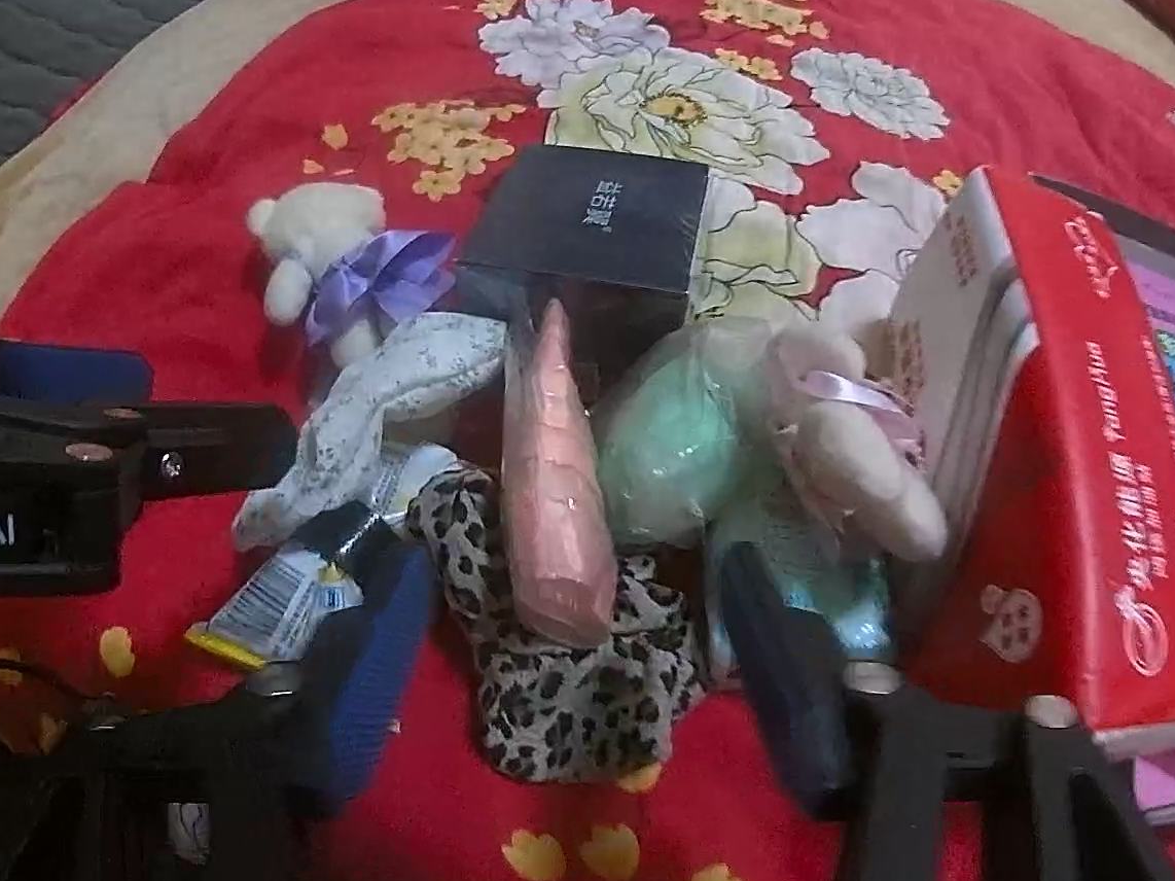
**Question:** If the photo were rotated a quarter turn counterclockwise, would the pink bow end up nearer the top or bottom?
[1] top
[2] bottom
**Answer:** [1] top

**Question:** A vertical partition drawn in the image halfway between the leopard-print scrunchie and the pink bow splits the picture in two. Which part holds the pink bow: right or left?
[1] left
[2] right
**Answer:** [2] right

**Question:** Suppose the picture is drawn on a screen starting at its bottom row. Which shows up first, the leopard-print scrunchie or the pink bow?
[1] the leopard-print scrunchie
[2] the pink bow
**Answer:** [1] the leopard-print scrunchie

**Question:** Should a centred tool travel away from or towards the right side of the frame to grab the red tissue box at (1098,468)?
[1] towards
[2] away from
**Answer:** [1] towards

